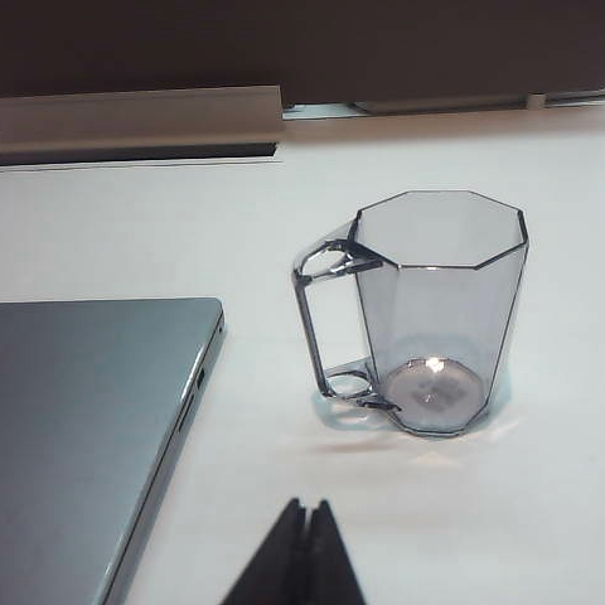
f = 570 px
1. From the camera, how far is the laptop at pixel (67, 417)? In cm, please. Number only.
28.8
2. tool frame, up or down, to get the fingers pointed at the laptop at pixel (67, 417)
down
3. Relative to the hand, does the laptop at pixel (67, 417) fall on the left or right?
left
